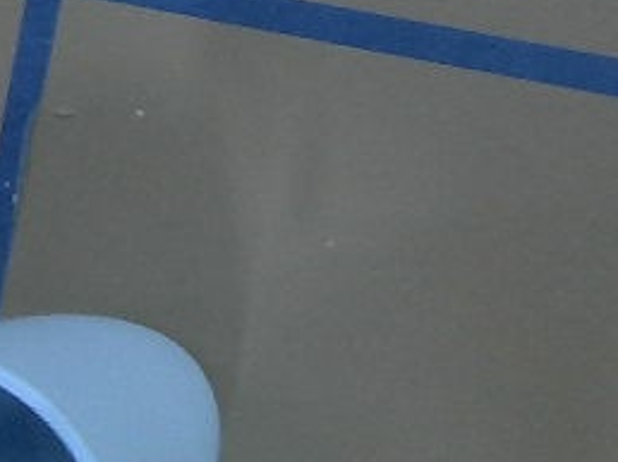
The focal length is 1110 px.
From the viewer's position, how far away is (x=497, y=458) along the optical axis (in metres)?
0.290

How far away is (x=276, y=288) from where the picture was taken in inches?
11.69

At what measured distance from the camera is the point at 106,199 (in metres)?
0.304

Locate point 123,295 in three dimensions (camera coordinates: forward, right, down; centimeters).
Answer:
(30.5, -4.9, 1.7)

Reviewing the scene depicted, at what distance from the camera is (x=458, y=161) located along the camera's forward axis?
28.5 cm

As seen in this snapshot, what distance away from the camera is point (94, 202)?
11.98 inches

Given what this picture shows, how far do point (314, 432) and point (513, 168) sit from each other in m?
0.087

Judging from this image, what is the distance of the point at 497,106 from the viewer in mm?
282

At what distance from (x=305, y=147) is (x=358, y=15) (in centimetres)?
3.8

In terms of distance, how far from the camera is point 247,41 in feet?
0.963

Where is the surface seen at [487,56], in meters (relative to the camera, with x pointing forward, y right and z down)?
(0.282, 0.046, -0.045)

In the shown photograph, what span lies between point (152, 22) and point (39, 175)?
0.170 feet

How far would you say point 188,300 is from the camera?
0.302 m

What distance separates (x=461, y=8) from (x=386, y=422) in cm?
11.0

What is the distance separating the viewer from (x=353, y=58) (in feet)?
0.947

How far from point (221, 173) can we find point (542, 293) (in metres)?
0.090

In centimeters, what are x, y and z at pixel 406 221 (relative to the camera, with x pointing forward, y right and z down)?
(28.9, 2.5, -0.3)
